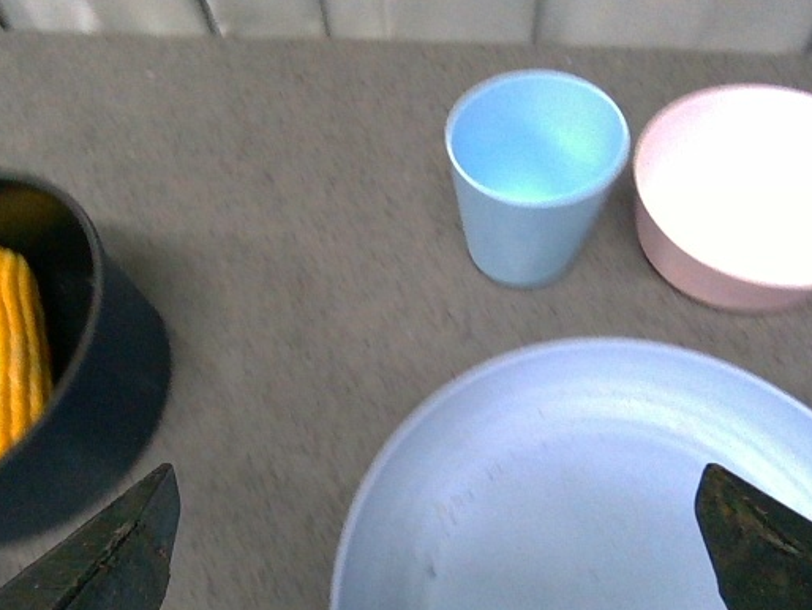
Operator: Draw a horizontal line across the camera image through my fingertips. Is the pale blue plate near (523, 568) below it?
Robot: Yes.
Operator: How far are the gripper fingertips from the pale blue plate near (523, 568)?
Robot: The gap from the gripper tips to the pale blue plate is around 18.3 centimetres.
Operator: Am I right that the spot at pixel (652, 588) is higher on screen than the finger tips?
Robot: No.
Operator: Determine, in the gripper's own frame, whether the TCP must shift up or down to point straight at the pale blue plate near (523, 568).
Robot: For pointing at the pale blue plate near (523, 568), the required vertical shift in gripper coordinates is down.
